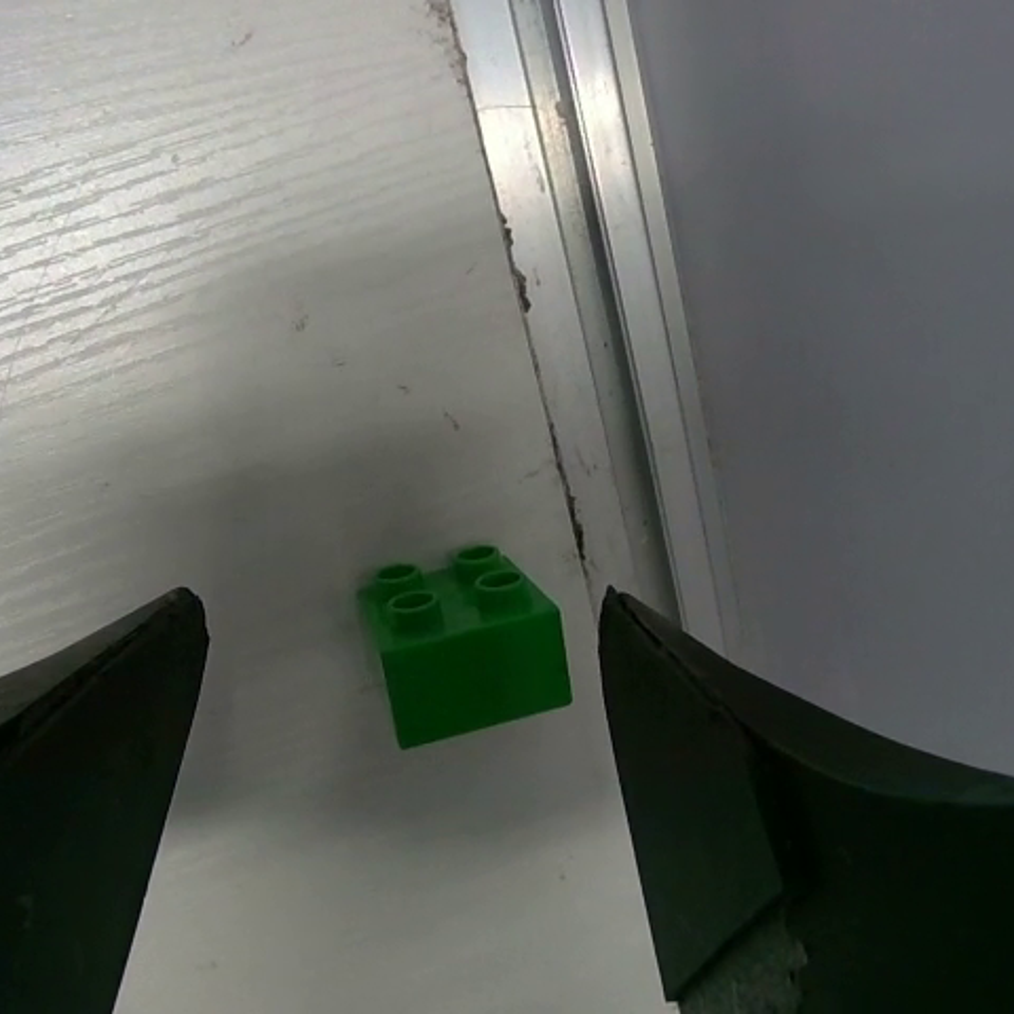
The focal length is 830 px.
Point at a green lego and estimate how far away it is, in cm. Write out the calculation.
Location: (467, 658)
Endpoints: (380, 662), (558, 614)
Size in pixels = √((558 - 380)² + (662 - 614)²) = 184 px
Actual size ≈ 3.2 cm
Depth = focal length × actual size / size in pixels = 830 × 3.2 / 184 = 14.4 cm
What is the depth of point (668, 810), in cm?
10.6
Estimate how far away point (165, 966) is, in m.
0.180
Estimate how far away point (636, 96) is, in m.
0.160
